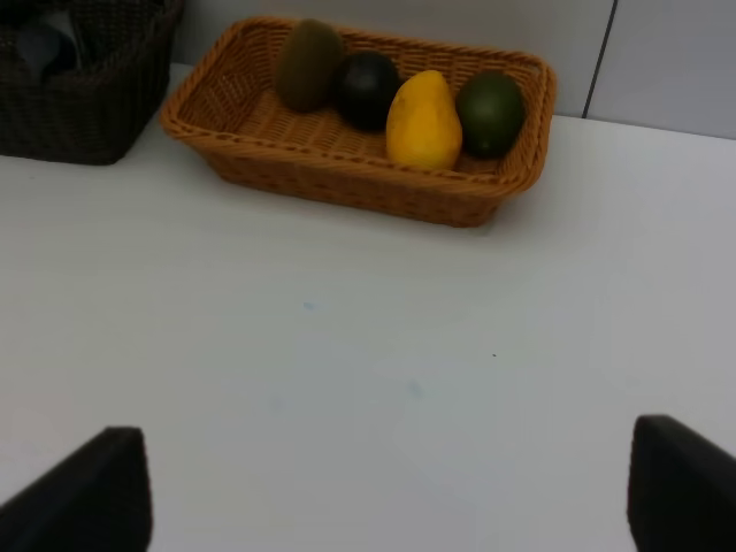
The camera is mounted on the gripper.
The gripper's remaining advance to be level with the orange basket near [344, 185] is 17.3 inches.
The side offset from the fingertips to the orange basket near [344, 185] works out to 0.4 inches to the left.
